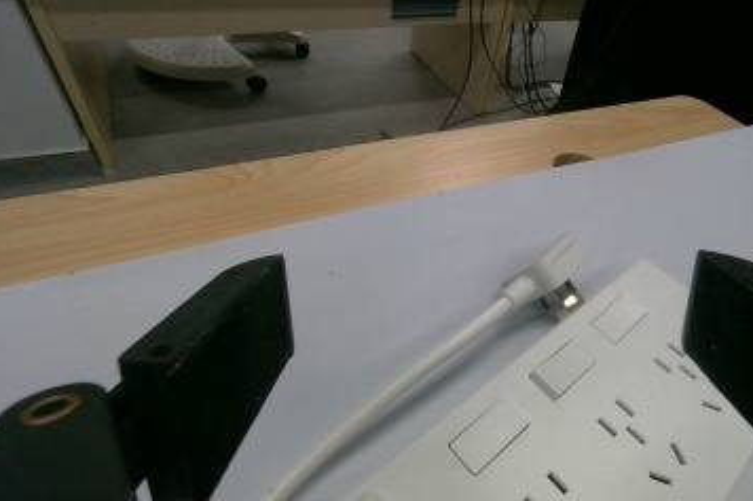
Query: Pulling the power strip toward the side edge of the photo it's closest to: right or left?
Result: right
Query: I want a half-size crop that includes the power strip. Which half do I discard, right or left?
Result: left
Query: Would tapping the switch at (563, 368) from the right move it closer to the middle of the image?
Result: yes
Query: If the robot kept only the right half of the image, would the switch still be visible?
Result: yes
